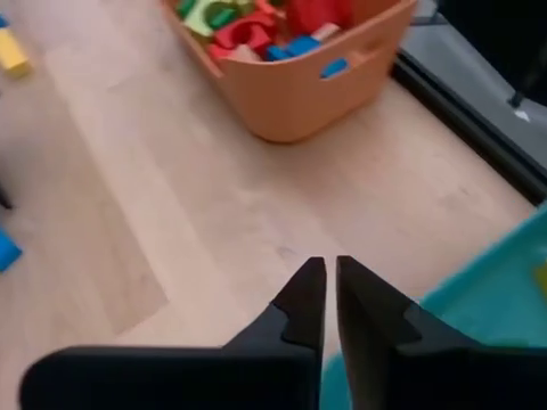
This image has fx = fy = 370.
Input: Which would the camera see as farther away: the spot at (41, 302) or the spot at (432, 325)?
Output: the spot at (41, 302)
Input: From where this photo was taken, how far away is the spot at (62, 341)? [meters]
Output: 0.298 metres
Input: How far away from the viewer does the spot at (426, 149) sit? [meters]
Output: 0.339 metres
